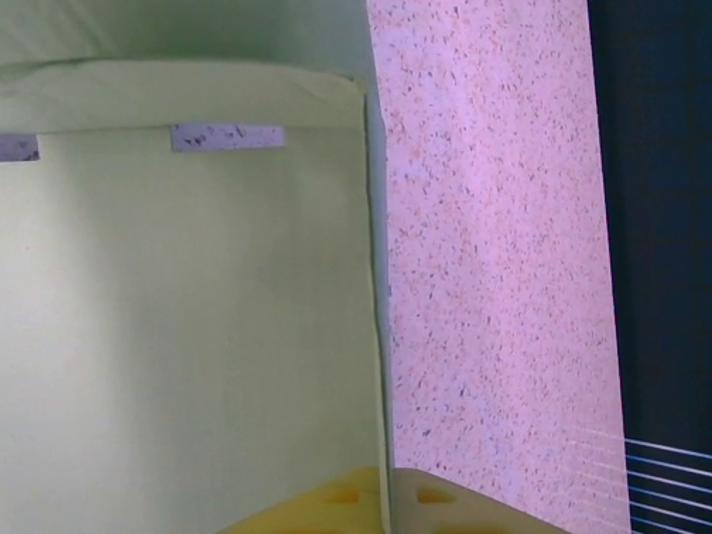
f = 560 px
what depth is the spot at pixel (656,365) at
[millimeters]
451 millimeters.

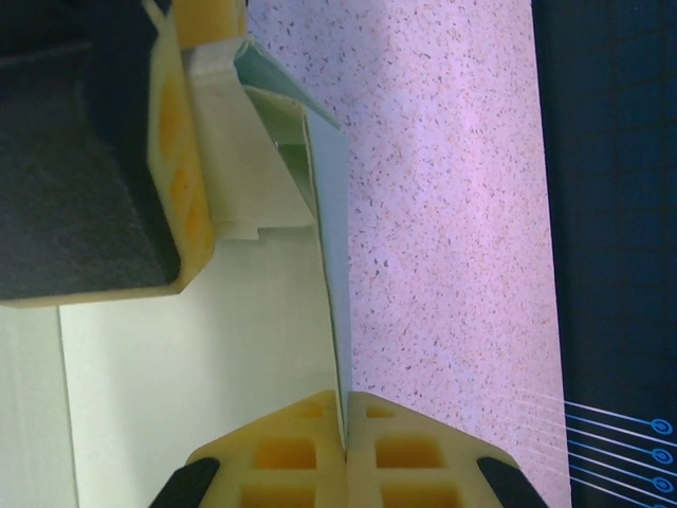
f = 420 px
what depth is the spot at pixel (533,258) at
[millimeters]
396 millimeters.

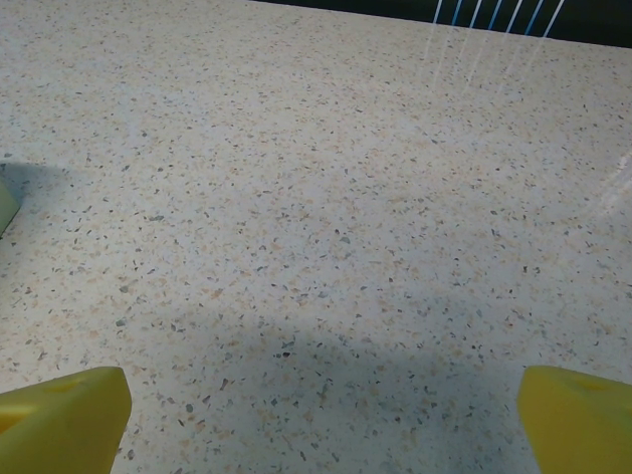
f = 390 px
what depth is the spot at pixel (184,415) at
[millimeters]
152 millimeters.

